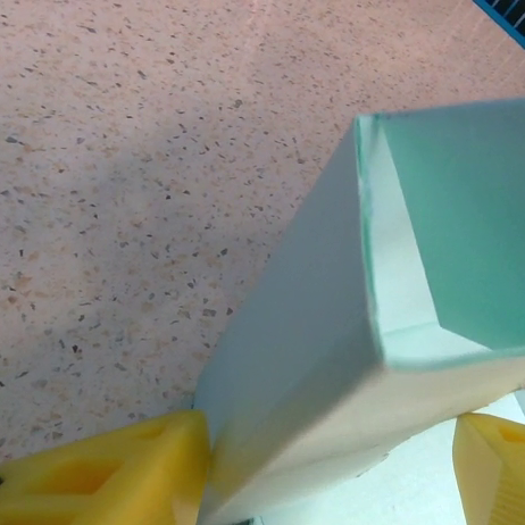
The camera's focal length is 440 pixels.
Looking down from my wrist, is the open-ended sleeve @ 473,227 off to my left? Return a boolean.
false
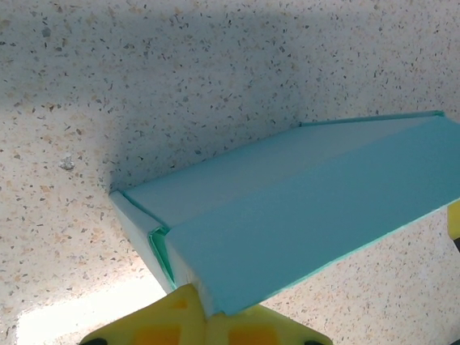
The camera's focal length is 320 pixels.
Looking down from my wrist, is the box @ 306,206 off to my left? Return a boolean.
false
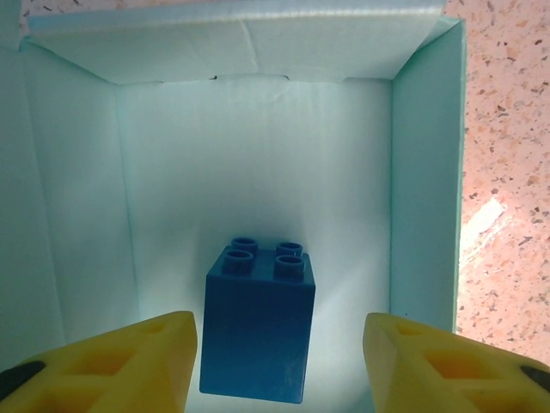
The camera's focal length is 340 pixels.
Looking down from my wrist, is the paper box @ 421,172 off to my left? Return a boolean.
false
